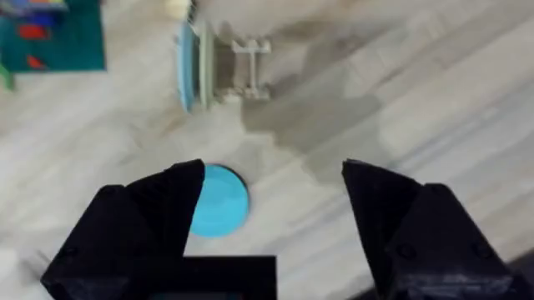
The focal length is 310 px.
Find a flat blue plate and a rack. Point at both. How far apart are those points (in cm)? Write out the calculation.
Flat blue plate: at (219, 200), depth ≈ 46.5 cm
Rack: at (246, 70), depth ≈ 43.8 cm
Gap in the image plane ≈ 19.7 cm
Depth gap = 46.5 − 43.8 = 2.7 cm
Total distance = √(gap in the image plane² + depth gap²) = √(19.7² + 2.7²) = 19.9 cm
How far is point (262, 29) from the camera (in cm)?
43.1
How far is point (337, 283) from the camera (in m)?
0.486
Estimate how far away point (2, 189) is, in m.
0.483
